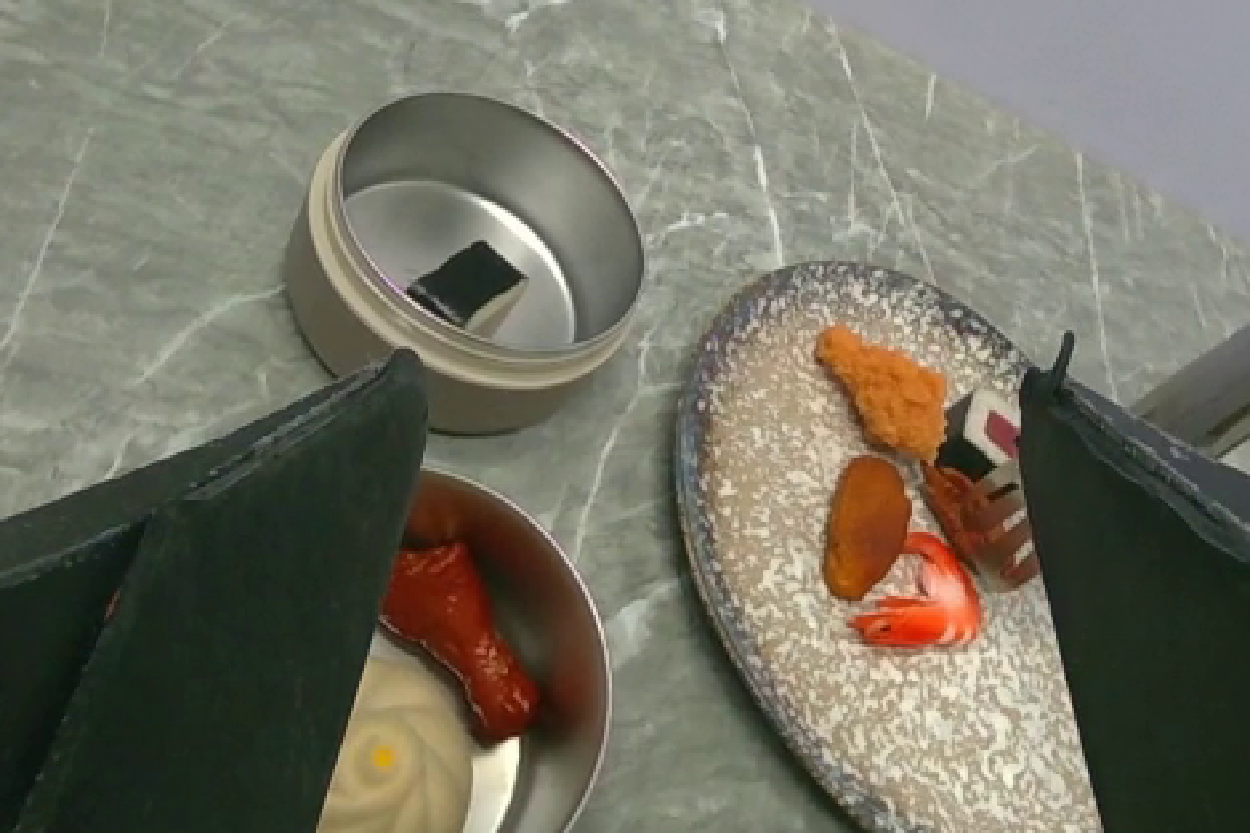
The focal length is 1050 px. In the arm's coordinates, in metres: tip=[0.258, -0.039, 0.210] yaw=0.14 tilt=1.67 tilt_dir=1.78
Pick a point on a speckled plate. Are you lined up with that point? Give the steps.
Speckled plate: at (950, 749)
Where the gripper would land if it went straight down: (305, 793)
Gap right in the picture ≈ 0.216 m
Gap up in the picture ≈ 0.057 m
Picture right, in the arm's axes = (cos(yaw), sin(yaw)) = (cos(0.14), sin(0.14)) = (0.990, 0.140)
Picture up, in the arm's axes = (-sin(yaw), cos(yaw)) = (-0.140, 0.990)
Move = gap right × picture right + gap up × picture up = 0.216 × (0.990, 0.140) + 0.057 × (-0.140, 0.990) = (0.206, 0.087) m
Target = tip + move = (0.258, -0.039) + (0.206, 0.087) = (0.464, 0.048) m
Distance to move = √(0.206² + 0.087²) = 0.224 m
Lined up (within 0.02 m)? 0.224 ≥ 0.02, so no
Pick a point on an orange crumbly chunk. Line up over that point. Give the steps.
Orange crumbly chunk: at (897, 395)
Where the gripper would land if it went straight down: (305, 793)
Gap right in the picture ≈ 0.181 m
Gap up in the picture ≈ 0.190 m
Picture right, in the arm's axes = (cos(yaw), sin(yaw)) = (cos(0.14), sin(0.14)) = (0.990, 0.140)
Picture up, in the arm's axes = (-sin(yaw), cos(yaw)) = (-0.140, 0.990)
Move = gap right × picture right + gap up × picture up = 0.181 × (0.990, 0.140) + 0.190 × (-0.140, 0.990) = (0.153, 0.213) m
Target = tip + move = (0.258, -0.039) + (0.153, 0.213) = (0.411, 0.174) m
Distance to move = √(0.153² + 0.213²) = 0.262 m
Lined up before moving (within 0.02 m)? 0.262 ≥ 0.02, so no
